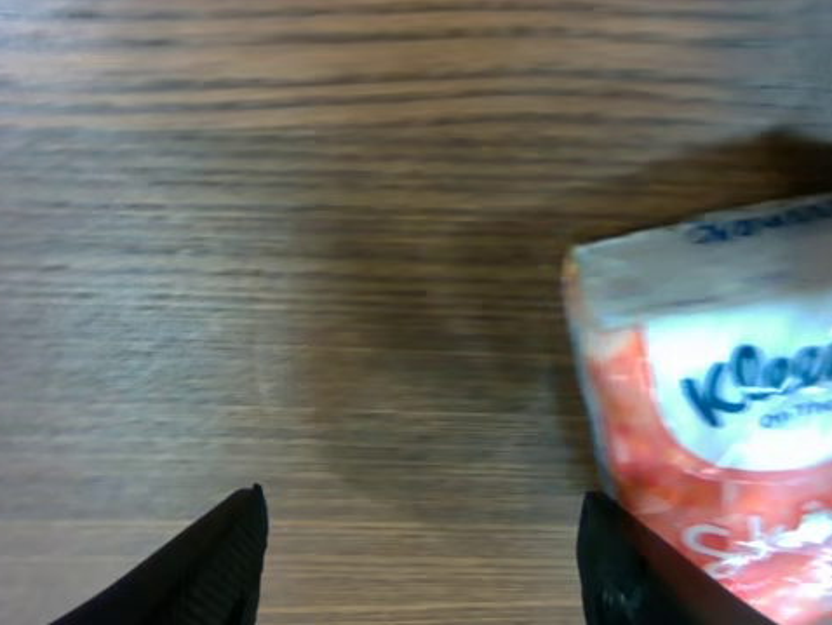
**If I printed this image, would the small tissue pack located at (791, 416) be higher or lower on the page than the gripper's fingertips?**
higher

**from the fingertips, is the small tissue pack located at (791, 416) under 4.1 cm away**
no

